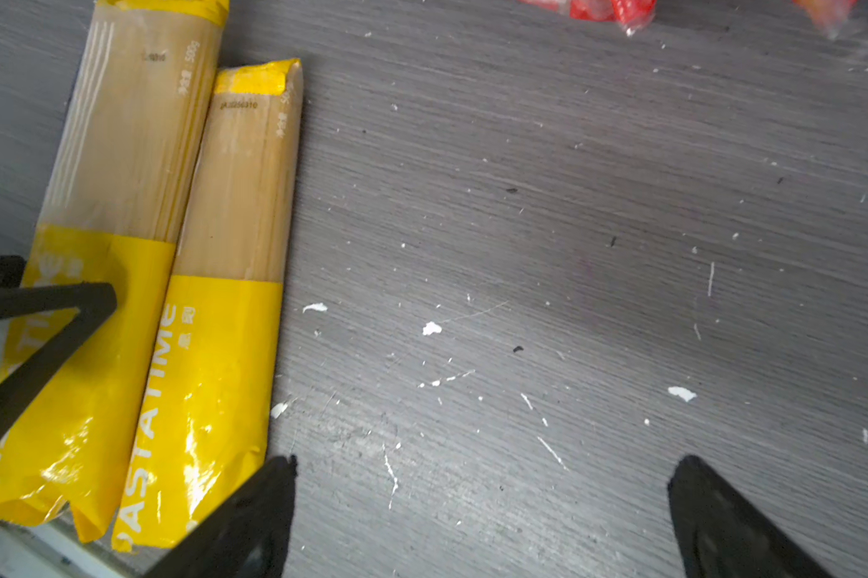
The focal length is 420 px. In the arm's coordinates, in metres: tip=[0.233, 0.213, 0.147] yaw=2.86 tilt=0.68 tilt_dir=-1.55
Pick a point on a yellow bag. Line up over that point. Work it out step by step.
Yellow bag: at (107, 232)
Where the gripper would land: (541, 383)
Error right in the image ≈ -0.239 m
Error up in the image ≈ 0.080 m
Image right, in the arm's axes = (cos(yaw), sin(yaw)) = (cos(2.86), sin(2.86)) = (-0.961, 0.278)
Image up, in the arm's axes = (-sin(yaw), cos(yaw)) = (-0.278, -0.961)
Move = error right × image right + error up × image up = -0.239 × (-0.961, 0.278) + 0.080 × (-0.278, -0.961) = (0.207, -0.143) m
Target = tip + move = (0.233, 0.213) + (0.207, -0.143) = (0.440, 0.070) m
Distance to move = √(0.207² + (-0.143)²) = 0.252 m
Already lined up (within 0.02 m)? 0.252 ≥ 0.02, so no
